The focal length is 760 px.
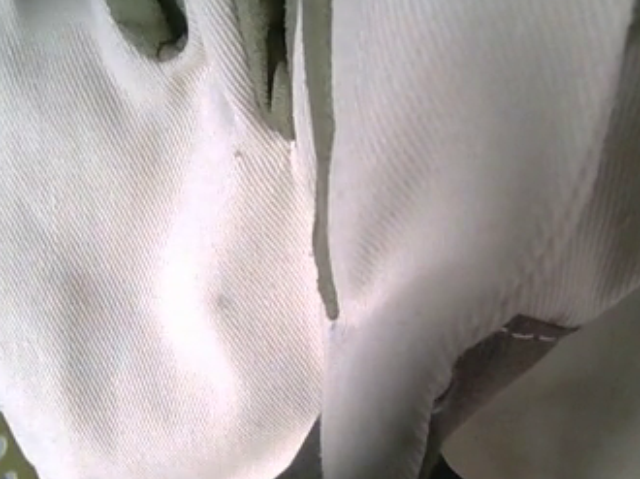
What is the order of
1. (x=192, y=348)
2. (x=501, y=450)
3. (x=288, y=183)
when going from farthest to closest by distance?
1. (x=501, y=450)
2. (x=192, y=348)
3. (x=288, y=183)

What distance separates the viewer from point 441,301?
0.232 feet

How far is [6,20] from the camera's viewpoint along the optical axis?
0.420ft

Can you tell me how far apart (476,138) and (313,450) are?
0.062 metres

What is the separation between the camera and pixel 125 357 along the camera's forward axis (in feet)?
0.496

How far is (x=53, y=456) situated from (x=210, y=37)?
98mm

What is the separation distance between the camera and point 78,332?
14.9 centimetres

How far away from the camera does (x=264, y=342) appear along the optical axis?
137mm

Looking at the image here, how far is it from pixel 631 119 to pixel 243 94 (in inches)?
2.32

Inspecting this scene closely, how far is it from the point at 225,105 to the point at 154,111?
16mm

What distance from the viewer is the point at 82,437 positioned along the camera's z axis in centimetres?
15.8

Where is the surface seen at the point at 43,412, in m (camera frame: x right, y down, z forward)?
(-0.056, 0.035, 0.157)

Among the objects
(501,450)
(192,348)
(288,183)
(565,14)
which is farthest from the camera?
(501,450)

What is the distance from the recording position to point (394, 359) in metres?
0.075

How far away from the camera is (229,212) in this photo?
0.127 meters

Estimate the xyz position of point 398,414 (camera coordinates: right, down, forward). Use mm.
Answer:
(8, 18, 76)

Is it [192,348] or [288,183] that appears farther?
[192,348]

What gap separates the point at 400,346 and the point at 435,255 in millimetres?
10

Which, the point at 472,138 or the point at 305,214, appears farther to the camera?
the point at 305,214

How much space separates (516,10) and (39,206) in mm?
104

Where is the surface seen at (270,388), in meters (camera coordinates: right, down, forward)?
(-0.009, 0.028, 0.142)

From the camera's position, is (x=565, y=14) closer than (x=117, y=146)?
Yes

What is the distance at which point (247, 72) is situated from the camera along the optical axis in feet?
0.377
